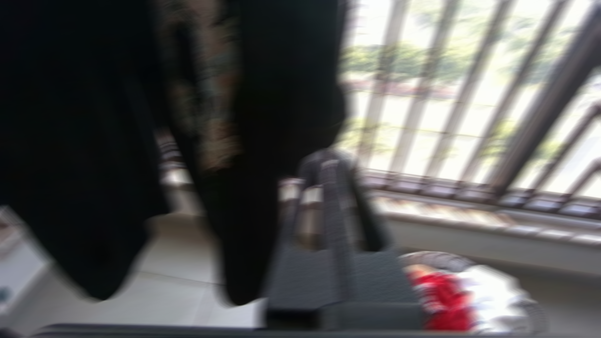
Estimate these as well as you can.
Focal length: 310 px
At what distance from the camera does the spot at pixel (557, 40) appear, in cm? 79.7
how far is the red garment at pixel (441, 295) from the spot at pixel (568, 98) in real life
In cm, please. 69.6
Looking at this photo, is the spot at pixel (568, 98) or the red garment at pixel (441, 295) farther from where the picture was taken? spot at pixel (568, 98)
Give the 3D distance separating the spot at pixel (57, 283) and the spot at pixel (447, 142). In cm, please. 147.8
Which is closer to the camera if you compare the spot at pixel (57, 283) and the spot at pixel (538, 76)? spot at pixel (538, 76)
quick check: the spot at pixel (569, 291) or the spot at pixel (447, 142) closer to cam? spot at pixel (447, 142)
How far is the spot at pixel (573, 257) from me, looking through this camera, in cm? 113.1
